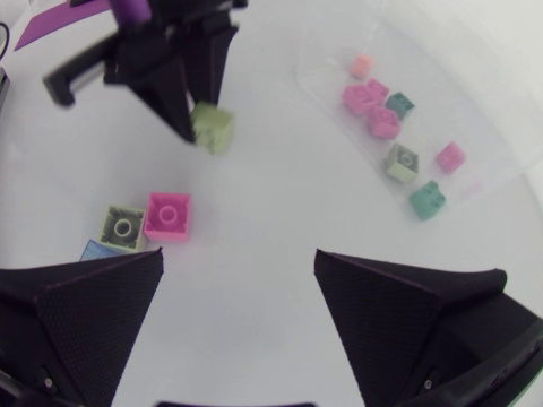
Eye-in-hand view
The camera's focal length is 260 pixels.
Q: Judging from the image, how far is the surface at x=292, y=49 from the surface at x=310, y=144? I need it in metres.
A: 0.189 metres
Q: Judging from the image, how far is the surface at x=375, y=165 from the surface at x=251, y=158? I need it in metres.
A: 0.133 metres
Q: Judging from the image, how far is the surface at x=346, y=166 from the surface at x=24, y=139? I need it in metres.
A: 0.370 metres
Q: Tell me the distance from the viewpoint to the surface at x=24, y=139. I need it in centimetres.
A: 18.9 centimetres
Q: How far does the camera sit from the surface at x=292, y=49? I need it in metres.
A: 0.336 metres
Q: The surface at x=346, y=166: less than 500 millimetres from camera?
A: yes
